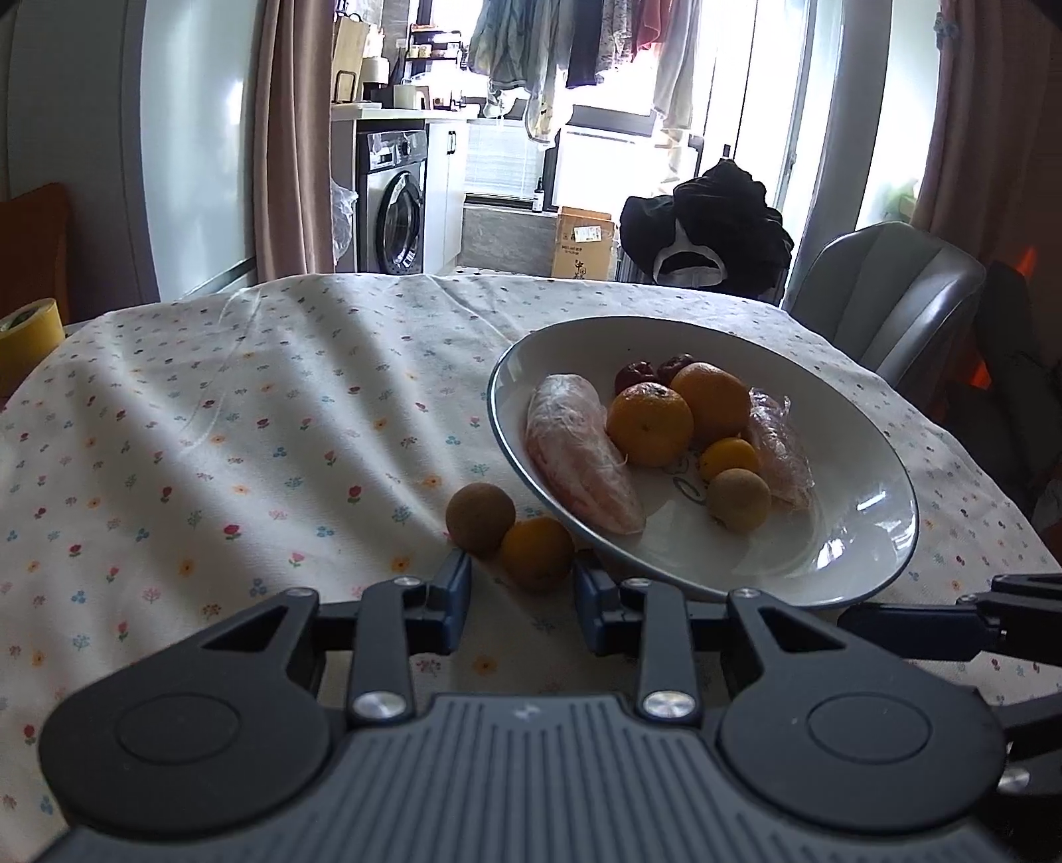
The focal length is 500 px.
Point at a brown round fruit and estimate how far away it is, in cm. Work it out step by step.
Pixel: (480, 510)
Endpoints: (450, 499), (505, 534)
Size in the image = √((505 − 450)² + (534 − 499)²) = 65 px
Actual size ≈ 2.3 cm
Depth = focal length × actual size / size in the image = 500 × 2.3 / 65 = 17.7 cm
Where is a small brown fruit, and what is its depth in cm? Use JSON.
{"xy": [738, 500], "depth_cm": 18.8}
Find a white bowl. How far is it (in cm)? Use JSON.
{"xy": [856, 558], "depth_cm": 16.1}
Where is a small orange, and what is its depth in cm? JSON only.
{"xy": [535, 553], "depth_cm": 16.2}
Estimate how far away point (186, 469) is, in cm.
17.9
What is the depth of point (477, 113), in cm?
225.1
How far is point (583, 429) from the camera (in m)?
0.19
